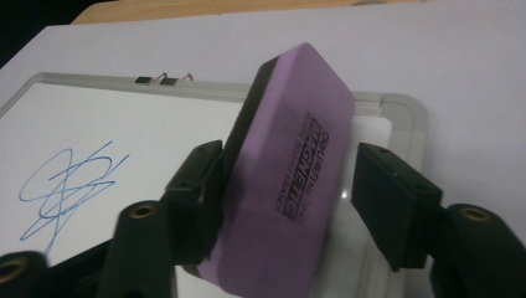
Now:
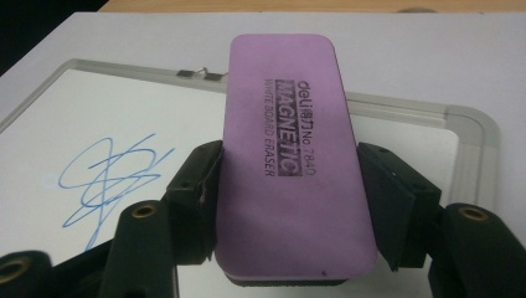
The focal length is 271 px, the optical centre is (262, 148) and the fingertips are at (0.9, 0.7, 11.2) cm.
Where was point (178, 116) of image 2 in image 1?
[134, 122]
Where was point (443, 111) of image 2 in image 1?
[379, 99]
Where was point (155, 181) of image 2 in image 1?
[110, 188]
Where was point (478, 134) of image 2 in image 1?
[409, 120]
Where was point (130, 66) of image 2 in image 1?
[93, 76]
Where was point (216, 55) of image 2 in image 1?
[177, 60]
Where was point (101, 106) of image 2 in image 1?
[63, 117]
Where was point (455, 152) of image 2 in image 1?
[388, 138]
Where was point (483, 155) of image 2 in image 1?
[412, 140]
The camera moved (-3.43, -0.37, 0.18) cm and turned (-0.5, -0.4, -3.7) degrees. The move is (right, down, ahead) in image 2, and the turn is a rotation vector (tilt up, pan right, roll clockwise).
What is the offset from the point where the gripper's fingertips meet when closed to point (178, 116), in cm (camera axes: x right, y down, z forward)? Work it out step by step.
Match in image 1: (134, 122)
Lens distortion: small
With the camera's turn undone = (134, 122) rotated by (0.5, 0.4, 3.7) degrees = (138, 112)
Parallax in x = 138 − 178 = -40 px
Pixels from centre = 138 − 262 = -124 px
Depth = (focal length × move right − pixels from centre × move ahead) / parallax = (271 × (-3.43) − (-124) × 0.18) / (-40) = (-929.53 − (-22.32)) / (-40) = -907.21 / (-40) = 22.7 cm
Right of the camera = (x − centre x) × depth / focal length = (178 − 262) × 22.7 / 271 = -7.0 cm
Down from the camera = (y − centre y) × depth / focal length = (116 − 148) × 22.7 / 271 = -2.7 cm
Offset = (right, down, depth) − fingertips = (-7.0, -2.7, 22.7) − (0.9, 0.7, 11.2) = (-7.9, -3.4, 11.5) cm
Between the fingers? no
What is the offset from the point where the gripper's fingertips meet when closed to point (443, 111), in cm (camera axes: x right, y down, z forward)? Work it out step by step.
Match in image 1: (379, 99)
Lens distortion: small
With the camera's turn undone = (379, 99) rotated by (0.5, 0.4, 3.7) degrees = (384, 104)
Parallax in x = 384 − 443 = -59 px
Pixels from centre = 384 − 262 = 122 px
Depth = (focal length × move right − pixels from centre × move ahead) / parallax = (271 × (-3.43) − 122 × 0.18) / (-59) = (-929.53 − 21.96) / (-59) = -951.49 / (-59) = 16.1 cm
Right of the camera ≈ 10.9 cm
Down from the camera ≈ -2.3 cm
Offset = (right, down, depth) − fingertips = (10.9, -2.3, 16.1) − (0.9, 0.7, 11.2) = (10.0, -3.0, 4.9) cm
Between the fingers? no
